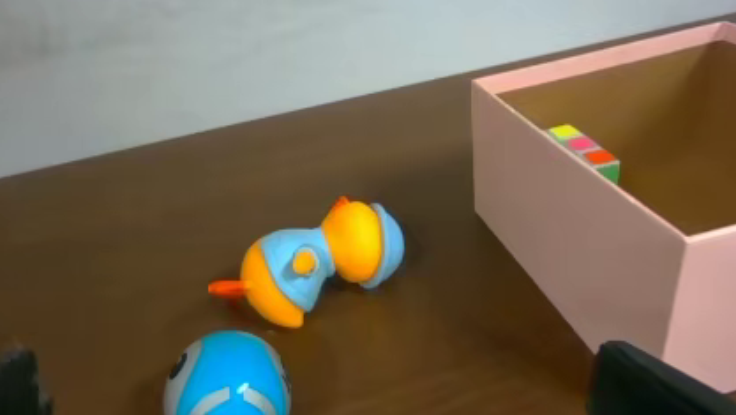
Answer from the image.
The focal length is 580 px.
Prompt: In this photo, which way should my eyes move to go from the orange-and-blue duck toy at (350, 249) to the blue ball toy at (228, 385), left or right?
Response: Left.

Prompt: If you stuck a marker halfway between the blue ball toy at (228, 385) and the orange-and-blue duck toy at (350, 249), which side of the marker would the orange-and-blue duck toy at (350, 249) be on, left or right?
Response: Right.

Prompt: Measuring in pixels up from the bottom edge of the photo, is the blue ball toy at (228, 385) at a greater height than the orange-and-blue duck toy at (350, 249)?
Response: No.

